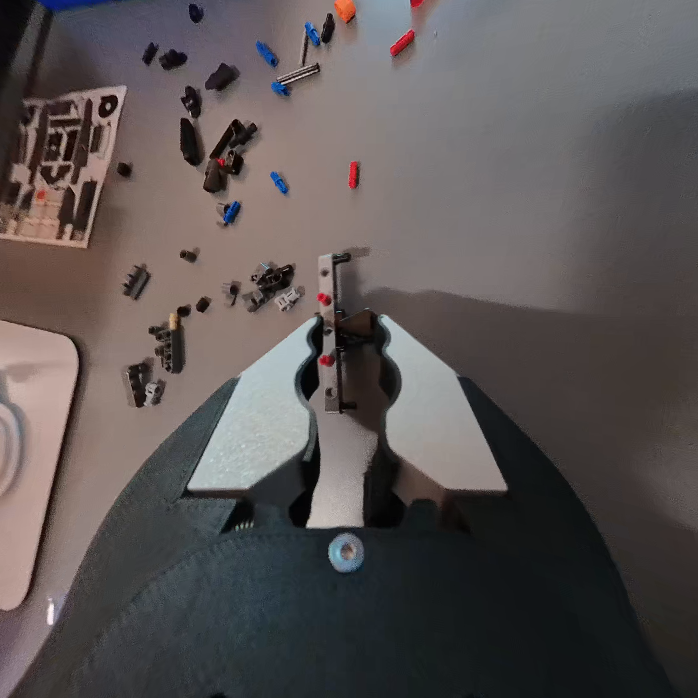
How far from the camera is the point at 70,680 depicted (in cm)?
3.7

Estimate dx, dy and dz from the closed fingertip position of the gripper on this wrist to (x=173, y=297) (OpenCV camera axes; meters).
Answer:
(-0.132, -0.023, 0.068)

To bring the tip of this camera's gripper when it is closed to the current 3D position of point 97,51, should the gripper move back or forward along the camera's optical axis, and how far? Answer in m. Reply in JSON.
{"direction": "forward", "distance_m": 0.131}

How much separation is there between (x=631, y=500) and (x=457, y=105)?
0.212 meters

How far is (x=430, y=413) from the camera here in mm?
80

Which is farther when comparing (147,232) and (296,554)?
(147,232)

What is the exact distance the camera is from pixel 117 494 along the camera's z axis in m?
0.216

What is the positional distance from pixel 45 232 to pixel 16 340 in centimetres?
10.6

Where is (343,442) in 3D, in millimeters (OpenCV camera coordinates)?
(-3, 53, 166)

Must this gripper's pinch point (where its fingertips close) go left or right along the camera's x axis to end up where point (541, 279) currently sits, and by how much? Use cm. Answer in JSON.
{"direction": "right", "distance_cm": 9.3}

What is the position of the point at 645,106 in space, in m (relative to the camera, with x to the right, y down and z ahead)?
(0.138, -0.113, 0.136)

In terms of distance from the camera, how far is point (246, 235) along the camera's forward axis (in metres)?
0.203

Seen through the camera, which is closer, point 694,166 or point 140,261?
point 694,166

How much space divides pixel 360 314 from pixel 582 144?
13.5cm

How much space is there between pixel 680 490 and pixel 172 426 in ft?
0.894

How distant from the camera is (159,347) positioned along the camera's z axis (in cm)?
20.8

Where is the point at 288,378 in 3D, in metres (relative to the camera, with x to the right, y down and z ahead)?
(-0.019, 0.009, 0.093)

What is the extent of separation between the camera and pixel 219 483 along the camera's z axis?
6.3cm

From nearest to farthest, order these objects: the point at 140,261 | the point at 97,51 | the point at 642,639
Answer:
the point at 642,639 < the point at 140,261 < the point at 97,51

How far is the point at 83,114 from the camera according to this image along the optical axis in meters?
0.279

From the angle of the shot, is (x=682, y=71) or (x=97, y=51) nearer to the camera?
(x=682, y=71)

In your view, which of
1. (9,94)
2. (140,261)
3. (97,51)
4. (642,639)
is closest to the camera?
(642,639)

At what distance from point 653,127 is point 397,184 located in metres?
0.118

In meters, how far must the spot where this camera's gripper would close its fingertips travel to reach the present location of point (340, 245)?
0.055

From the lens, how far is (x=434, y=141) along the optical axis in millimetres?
167

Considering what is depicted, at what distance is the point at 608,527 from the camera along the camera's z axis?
12.4cm

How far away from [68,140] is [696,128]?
46.4 cm
